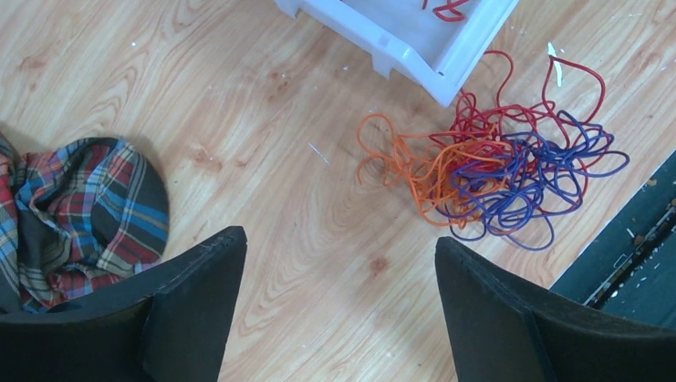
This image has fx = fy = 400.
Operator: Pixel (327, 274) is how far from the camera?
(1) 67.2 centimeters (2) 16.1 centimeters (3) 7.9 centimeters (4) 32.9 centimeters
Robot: 4
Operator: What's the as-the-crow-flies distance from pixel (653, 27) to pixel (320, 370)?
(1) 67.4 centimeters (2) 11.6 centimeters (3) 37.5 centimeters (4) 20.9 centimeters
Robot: 3
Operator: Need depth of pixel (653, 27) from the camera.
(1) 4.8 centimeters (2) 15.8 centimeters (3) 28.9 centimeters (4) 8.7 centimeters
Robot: 3
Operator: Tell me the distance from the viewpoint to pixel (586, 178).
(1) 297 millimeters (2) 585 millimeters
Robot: 1
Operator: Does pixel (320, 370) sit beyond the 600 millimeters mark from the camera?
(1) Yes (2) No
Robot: 2
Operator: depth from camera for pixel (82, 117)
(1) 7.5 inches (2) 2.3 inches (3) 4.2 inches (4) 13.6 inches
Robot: 4
